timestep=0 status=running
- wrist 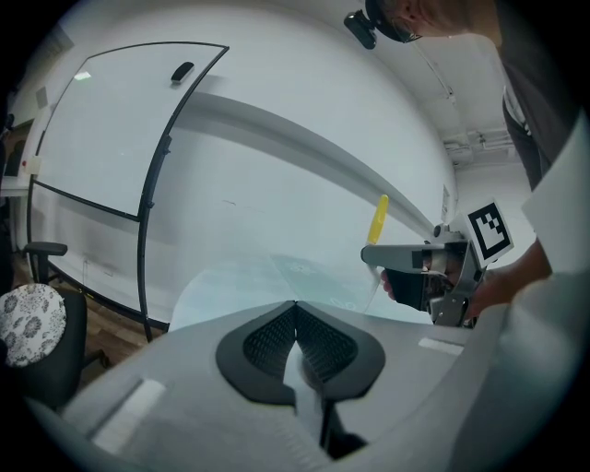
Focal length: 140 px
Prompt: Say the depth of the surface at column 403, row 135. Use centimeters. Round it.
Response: 108 cm

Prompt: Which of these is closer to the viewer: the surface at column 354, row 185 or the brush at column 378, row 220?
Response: The brush at column 378, row 220

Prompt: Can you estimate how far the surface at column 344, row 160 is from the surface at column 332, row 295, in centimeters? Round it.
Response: 95 cm

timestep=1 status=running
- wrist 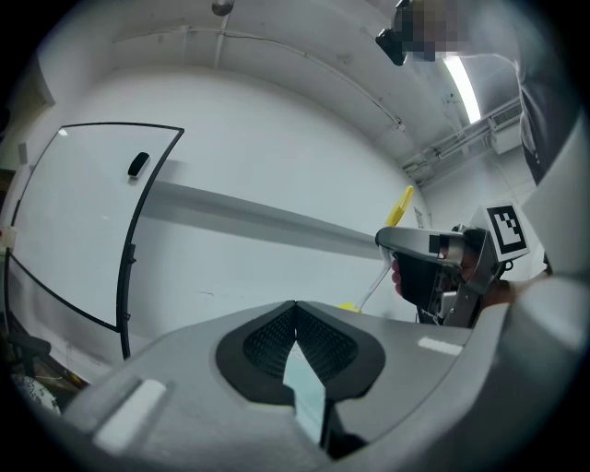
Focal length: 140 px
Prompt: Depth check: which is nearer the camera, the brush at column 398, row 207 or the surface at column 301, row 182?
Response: The brush at column 398, row 207

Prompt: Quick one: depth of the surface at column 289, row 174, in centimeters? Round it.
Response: 98 cm

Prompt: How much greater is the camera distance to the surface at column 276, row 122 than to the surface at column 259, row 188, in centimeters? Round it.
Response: 23 cm

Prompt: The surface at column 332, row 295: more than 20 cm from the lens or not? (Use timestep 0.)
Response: Yes

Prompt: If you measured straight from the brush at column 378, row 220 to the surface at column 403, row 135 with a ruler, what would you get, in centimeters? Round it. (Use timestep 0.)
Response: 173 cm

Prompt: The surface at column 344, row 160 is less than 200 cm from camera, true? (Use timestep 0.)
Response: Yes

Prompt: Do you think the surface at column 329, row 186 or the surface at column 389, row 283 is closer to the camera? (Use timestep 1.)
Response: The surface at column 329, row 186

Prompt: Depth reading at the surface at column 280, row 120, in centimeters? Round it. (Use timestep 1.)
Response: 111 cm

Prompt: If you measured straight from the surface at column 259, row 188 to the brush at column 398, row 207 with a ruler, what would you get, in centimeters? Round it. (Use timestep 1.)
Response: 81 cm

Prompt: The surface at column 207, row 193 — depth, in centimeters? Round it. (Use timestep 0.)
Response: 73 cm

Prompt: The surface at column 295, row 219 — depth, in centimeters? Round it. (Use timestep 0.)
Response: 95 cm

